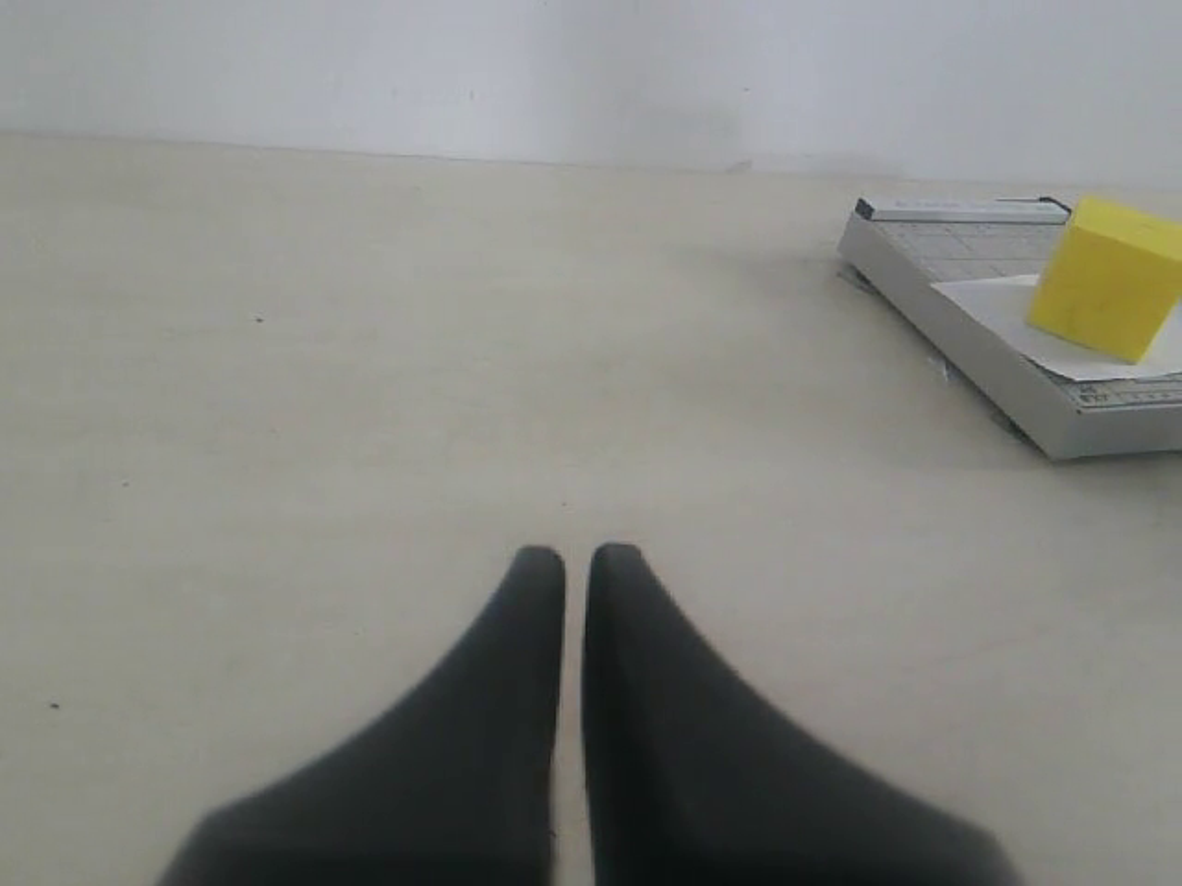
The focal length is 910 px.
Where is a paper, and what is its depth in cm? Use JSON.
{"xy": [994, 303], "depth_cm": 53.4}
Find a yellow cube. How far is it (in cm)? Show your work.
Location: (1110, 287)
Endpoints: (1088, 345), (1139, 213)
Size in pixels = sqrt((1139 - 1088)^2 + (345 - 213)^2) = 142 px
True size ≈ 7.8 cm
Distance = focal length * true size / size in pixels = 910 * 7.8 / 142 = 50.0 cm
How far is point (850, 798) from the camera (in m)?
0.061
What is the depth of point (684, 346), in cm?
50.6
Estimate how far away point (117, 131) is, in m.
0.581
